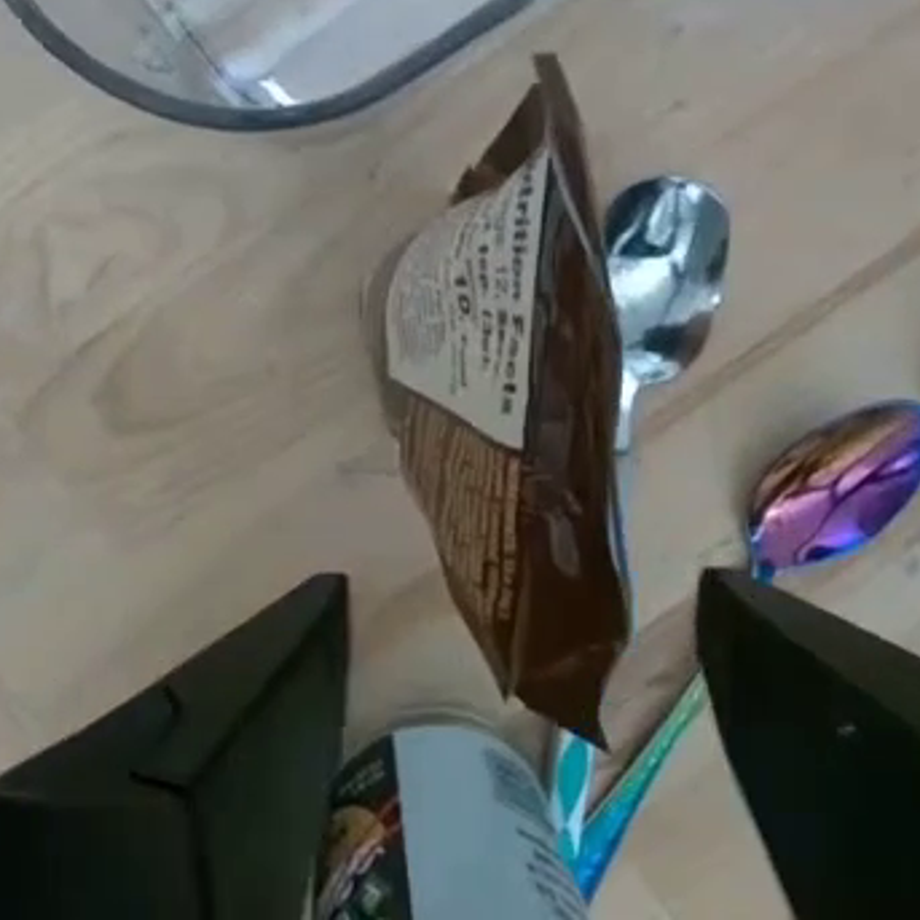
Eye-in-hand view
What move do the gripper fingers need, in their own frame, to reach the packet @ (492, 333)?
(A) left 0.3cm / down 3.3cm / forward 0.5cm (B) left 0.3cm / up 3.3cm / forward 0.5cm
B
